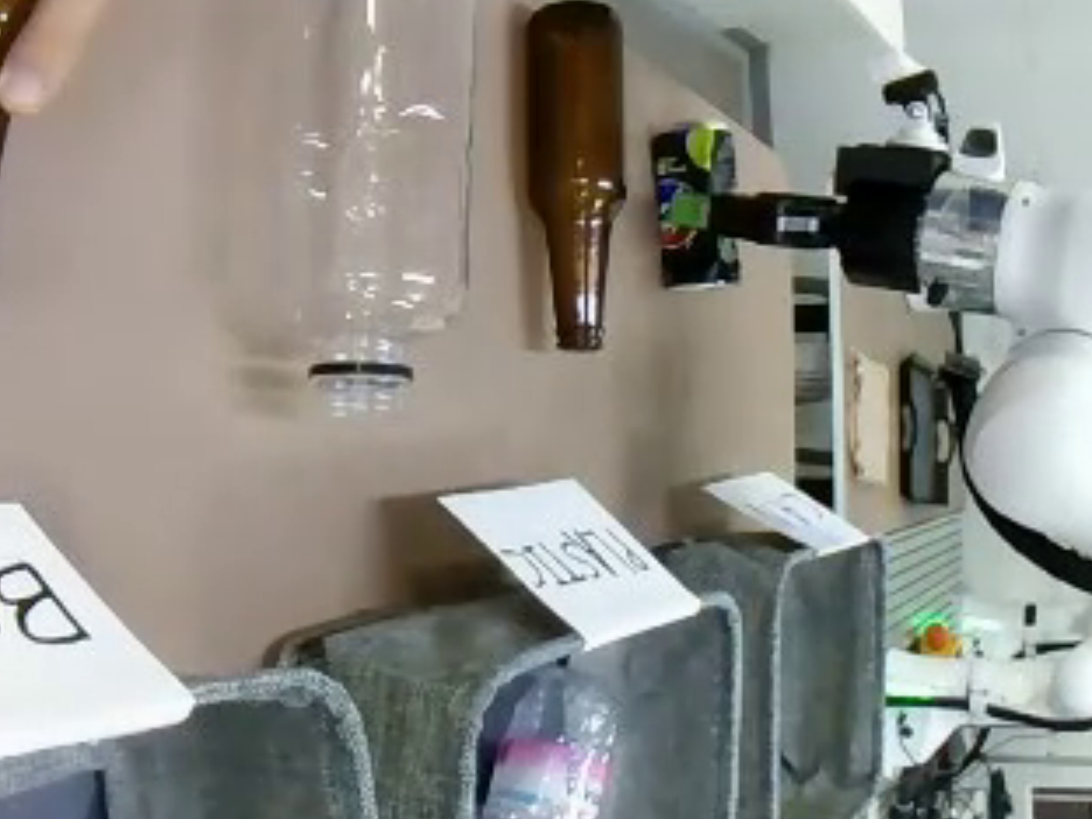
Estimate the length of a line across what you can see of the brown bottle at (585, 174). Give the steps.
Physical span ≈ 5.3 cm
Edges: (529, 176), (624, 174)
Span in the image = √((624 − 529)² + (176 − 174)²) = 95 px
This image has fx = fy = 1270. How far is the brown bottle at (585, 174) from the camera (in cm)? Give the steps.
Distance from the camera = focal length × physical span ÷ span in the image = 1270 × 5.3 ÷ 95 = 70.9 cm
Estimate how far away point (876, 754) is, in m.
1.035
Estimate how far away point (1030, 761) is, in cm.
313.1
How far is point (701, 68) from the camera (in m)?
3.509
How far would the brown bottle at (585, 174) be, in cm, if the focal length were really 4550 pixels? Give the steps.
Distance from the camera = focal length × physical span ÷ span in the image = 4550 × 5.3 ÷ 95 = 253.8 cm
